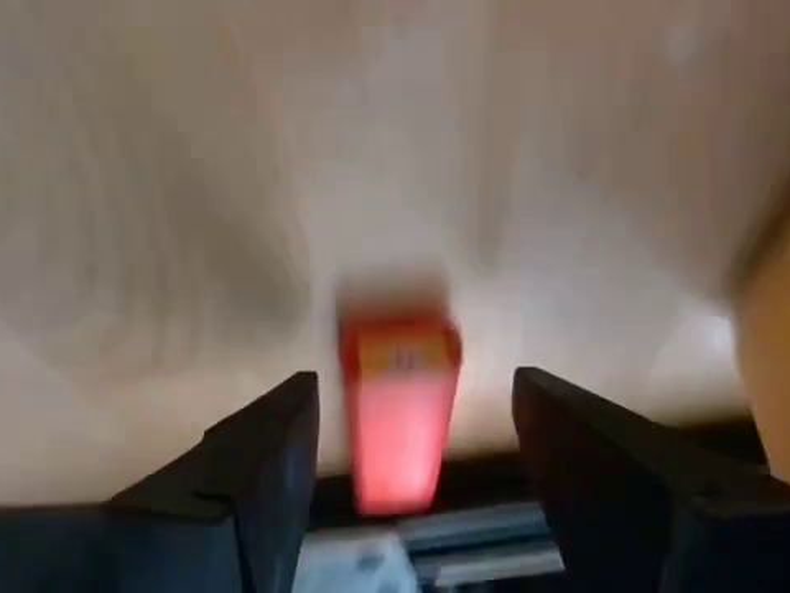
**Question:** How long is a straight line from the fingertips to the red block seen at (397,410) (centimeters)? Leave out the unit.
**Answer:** 0.7

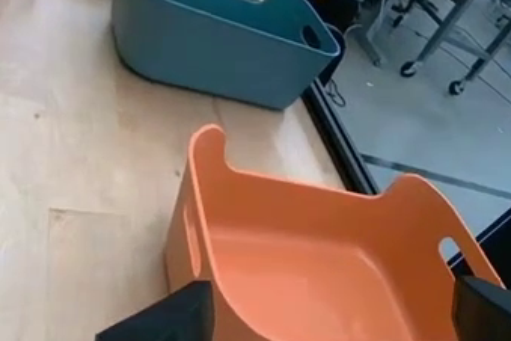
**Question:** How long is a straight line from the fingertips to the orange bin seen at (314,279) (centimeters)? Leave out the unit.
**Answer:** 24.1

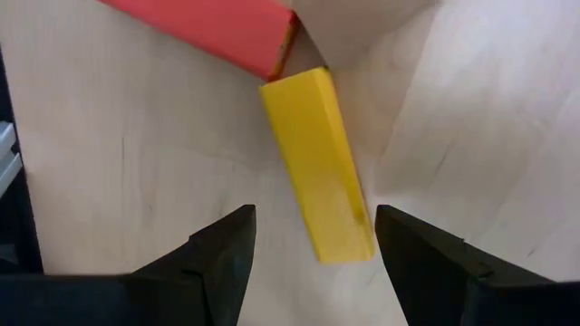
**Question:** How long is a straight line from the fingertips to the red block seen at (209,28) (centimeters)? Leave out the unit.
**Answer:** 7.5

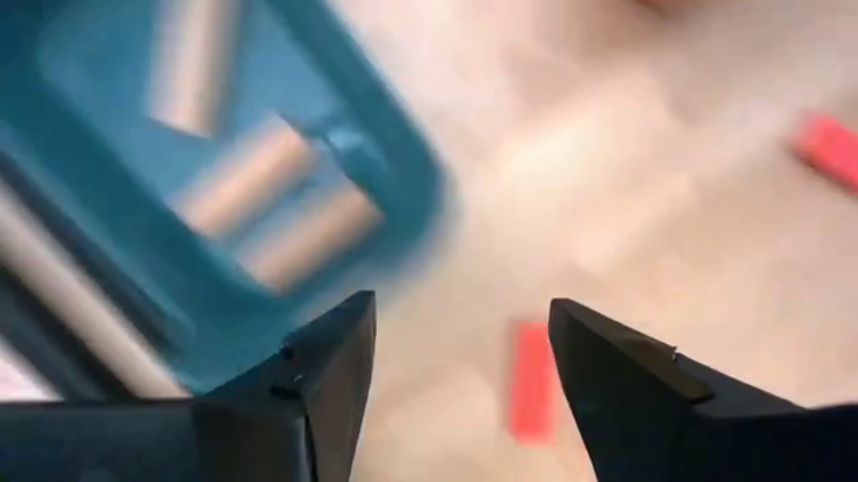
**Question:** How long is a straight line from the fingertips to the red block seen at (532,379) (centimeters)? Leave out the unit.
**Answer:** 19.6

